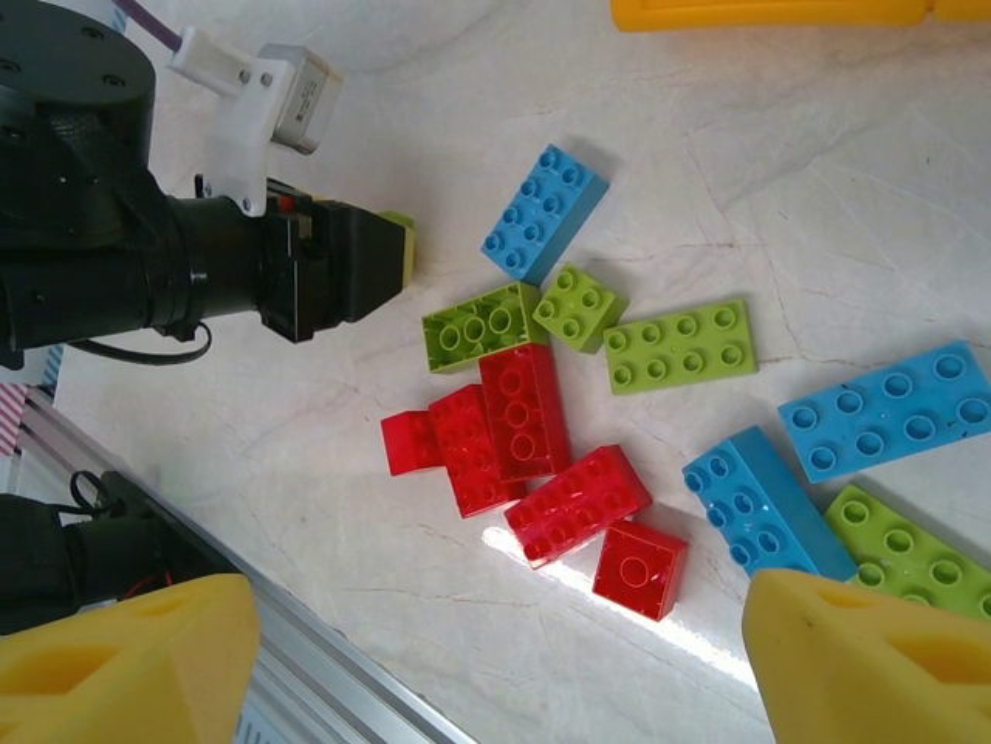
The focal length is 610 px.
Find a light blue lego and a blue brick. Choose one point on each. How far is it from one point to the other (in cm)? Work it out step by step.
Light blue lego: pixel (914, 406), depth ≈ 21.1 cm
Blue brick: pixel (771, 527), depth ≈ 22.4 cm
Difference across the image ≈ 6.3 cm
Depth difference = 22.4 − 21.1 = 1.3 cm
Total distance = √(difference across the image² + depth difference²) = √(6.3² + 1.3²) = 6.4 cm
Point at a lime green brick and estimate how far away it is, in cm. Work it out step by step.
Position in the image: (490, 324)
Edges: (474, 298), (490, 351)
Size in pixels = √((490 − 474)² + (351 − 298)²) = 55 px
Real size ≈ 2.9 cm
Distance from the camera = focal length × real size ÷ size in pixels = 610 × 2.9 ÷ 55 = 32.2 cm
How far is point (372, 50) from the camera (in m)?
0.399
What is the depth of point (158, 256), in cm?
25.1
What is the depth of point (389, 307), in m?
0.377
